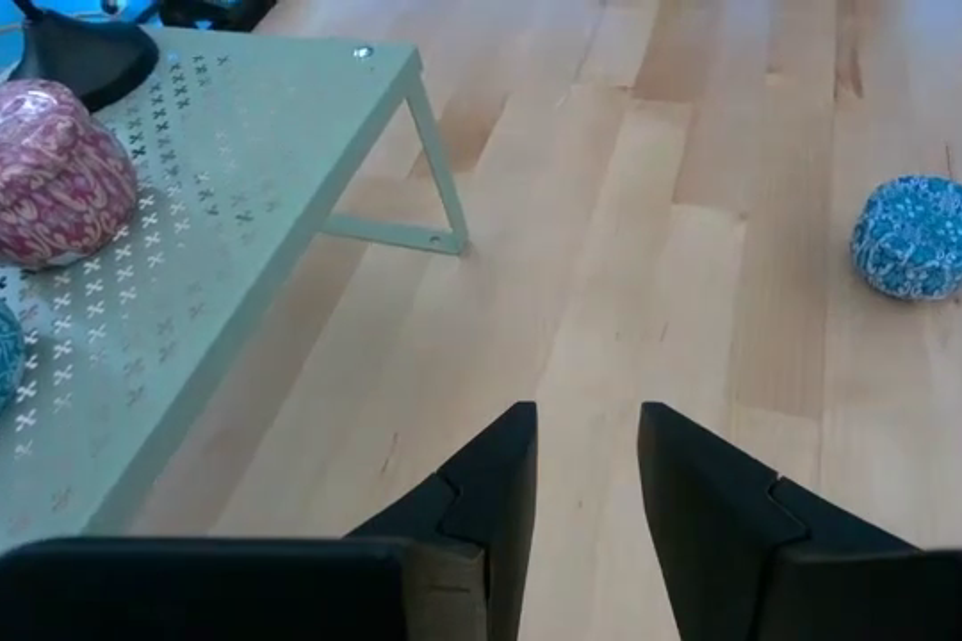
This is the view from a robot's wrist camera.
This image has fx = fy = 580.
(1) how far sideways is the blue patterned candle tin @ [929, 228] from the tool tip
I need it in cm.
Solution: right by 19.3 cm
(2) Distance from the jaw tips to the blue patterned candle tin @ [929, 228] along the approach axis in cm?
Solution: 19.7 cm
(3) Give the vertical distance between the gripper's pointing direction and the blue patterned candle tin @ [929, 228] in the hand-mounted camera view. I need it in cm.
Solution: up by 0.2 cm
